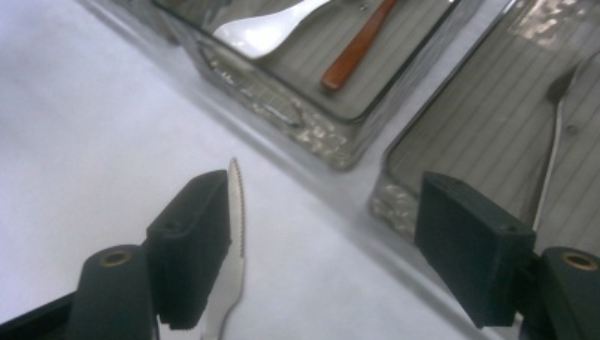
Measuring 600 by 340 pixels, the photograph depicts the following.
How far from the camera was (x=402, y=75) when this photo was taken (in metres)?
0.17

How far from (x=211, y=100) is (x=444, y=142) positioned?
6.92 inches

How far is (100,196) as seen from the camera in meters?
0.24

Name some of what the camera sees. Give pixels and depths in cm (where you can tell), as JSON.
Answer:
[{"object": "white spoon", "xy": [267, 27], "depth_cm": 25.3}, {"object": "serrated blade", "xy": [233, 245]}, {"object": "brown spoon", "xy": [358, 42], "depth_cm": 24.9}]

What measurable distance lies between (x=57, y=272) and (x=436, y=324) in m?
0.25

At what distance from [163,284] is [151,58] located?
0.26m

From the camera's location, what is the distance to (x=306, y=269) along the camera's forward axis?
0.679 feet

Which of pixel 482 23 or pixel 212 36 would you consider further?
pixel 482 23

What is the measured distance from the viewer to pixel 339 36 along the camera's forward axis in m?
0.26

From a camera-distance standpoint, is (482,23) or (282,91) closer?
(282,91)

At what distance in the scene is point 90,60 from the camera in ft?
0.92

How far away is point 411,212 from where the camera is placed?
168 millimetres

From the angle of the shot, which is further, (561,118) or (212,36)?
(561,118)

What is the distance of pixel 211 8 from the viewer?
0.28 m

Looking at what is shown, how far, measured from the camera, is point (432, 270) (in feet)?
0.66

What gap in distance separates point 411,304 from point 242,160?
0.14m

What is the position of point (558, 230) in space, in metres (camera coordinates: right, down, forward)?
(0.159, 0.037, 0.201)

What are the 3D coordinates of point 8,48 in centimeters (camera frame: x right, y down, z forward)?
(-26.9, -11.2, 29.2)
